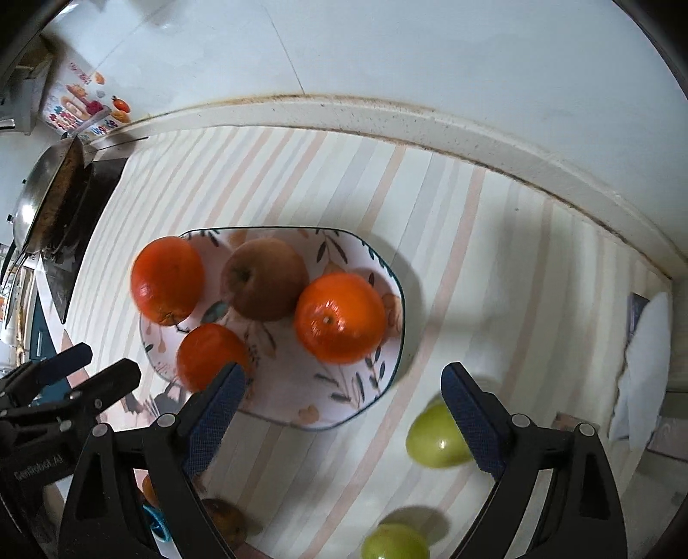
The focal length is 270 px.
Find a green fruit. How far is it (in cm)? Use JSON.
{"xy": [435, 443], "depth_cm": 14.2}
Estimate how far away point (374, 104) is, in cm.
21.4
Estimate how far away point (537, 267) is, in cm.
19.1
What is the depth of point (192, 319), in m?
0.240
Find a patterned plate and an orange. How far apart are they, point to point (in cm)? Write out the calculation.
Patterned plate: pixel (292, 389), depth ≈ 20.2 cm
Orange: pixel (340, 321), depth ≈ 16.0 cm
Offset in the image plane ≈ 7.2 cm
Depth offset = 20.2 - 16.0 = 4.2 cm
Distance = √(offset in the image plane² + depth offset²) = √(7.2² + 4.2²) = 8.3 cm
